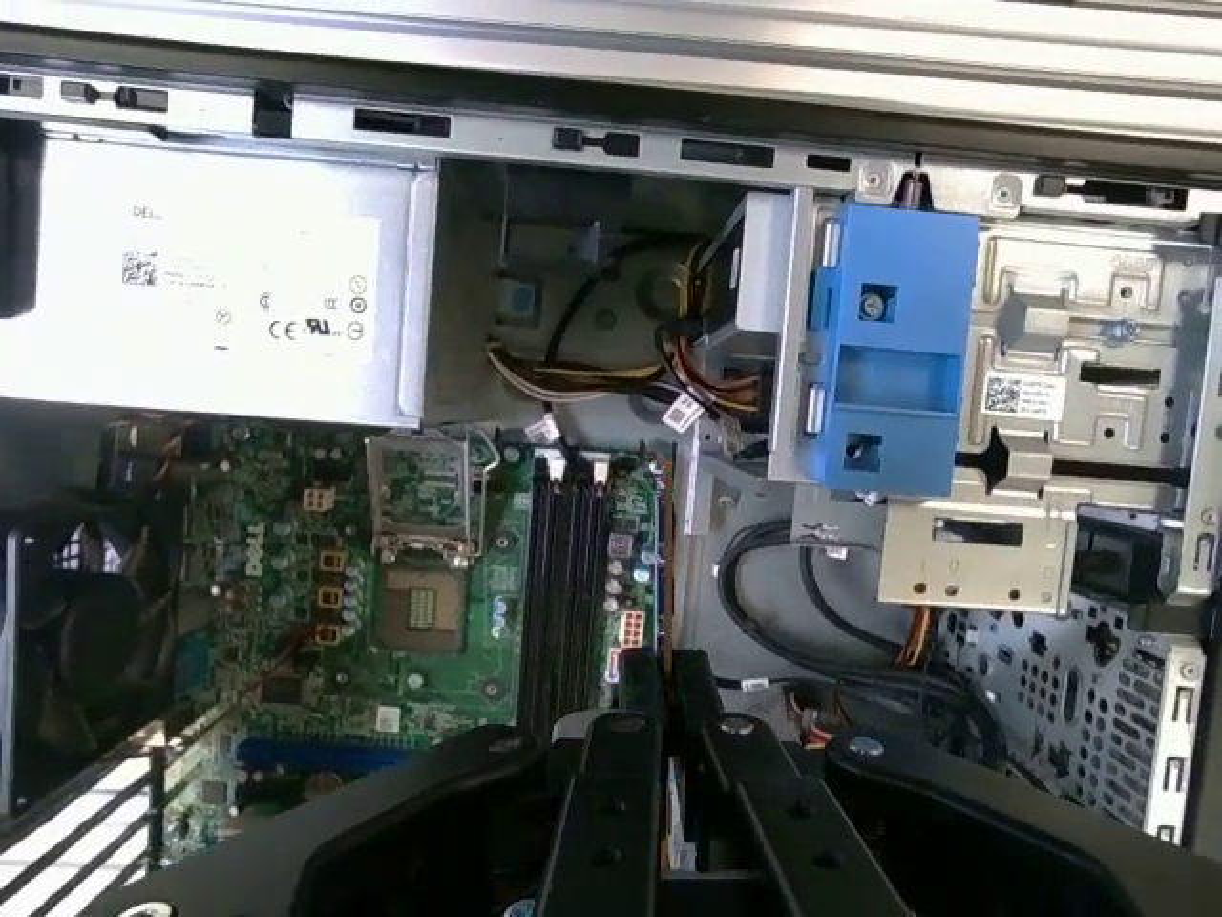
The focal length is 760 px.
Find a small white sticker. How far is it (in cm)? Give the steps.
Position in the image: (1028, 396)
Opposite edges: (986, 391), (1064, 400)
Size in pixels = √((1064 - 986)² + (400 - 391)²) = 79 px
True size ≈ 2.4 cm
Depth = focal length × true size / size in pixels = 760 × 2.4 / 79 = 23.1 cm
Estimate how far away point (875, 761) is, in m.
0.106
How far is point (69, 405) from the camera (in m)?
0.225
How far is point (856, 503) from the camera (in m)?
0.333
